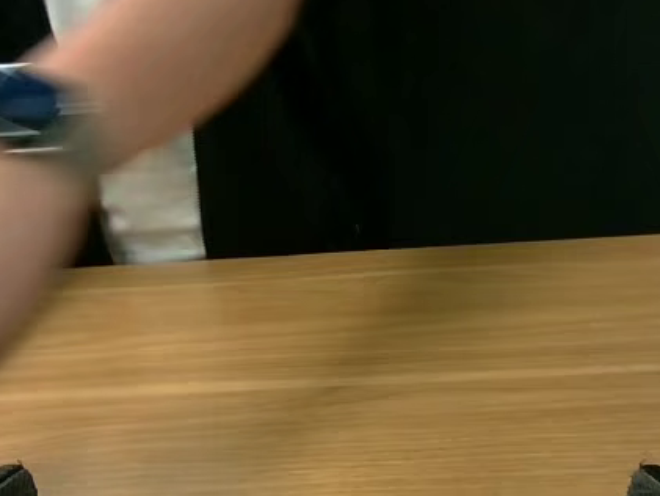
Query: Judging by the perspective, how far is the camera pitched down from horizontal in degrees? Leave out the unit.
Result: 22
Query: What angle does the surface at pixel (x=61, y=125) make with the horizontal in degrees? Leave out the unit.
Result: 77
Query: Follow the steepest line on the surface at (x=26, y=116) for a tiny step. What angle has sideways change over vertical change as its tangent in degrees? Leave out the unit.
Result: 23
